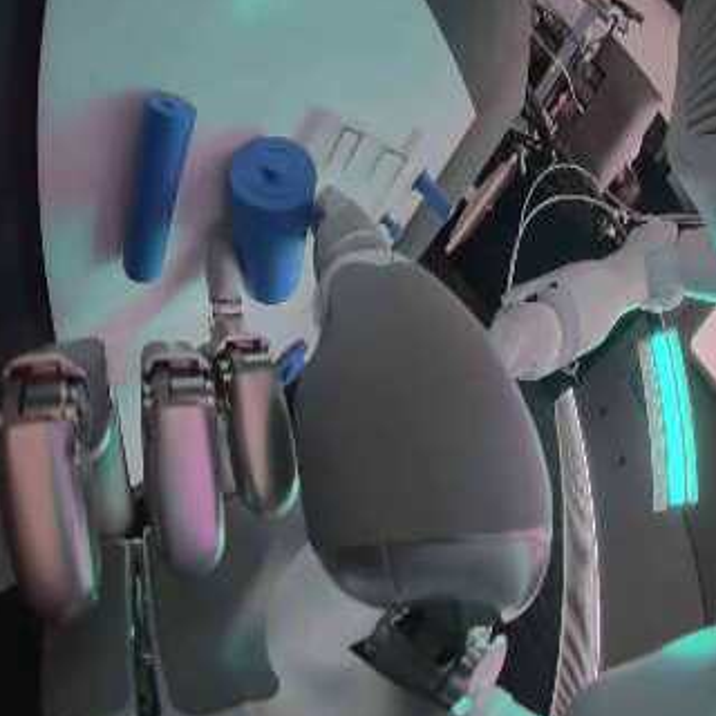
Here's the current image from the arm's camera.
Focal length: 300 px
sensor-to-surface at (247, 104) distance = 3 inches
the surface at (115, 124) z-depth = 2 inches
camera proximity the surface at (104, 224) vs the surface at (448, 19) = The surface at (104, 224)
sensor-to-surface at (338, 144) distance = 5 inches
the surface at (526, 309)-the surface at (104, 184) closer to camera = The surface at (104, 184)
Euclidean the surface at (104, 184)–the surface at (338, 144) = 4 inches
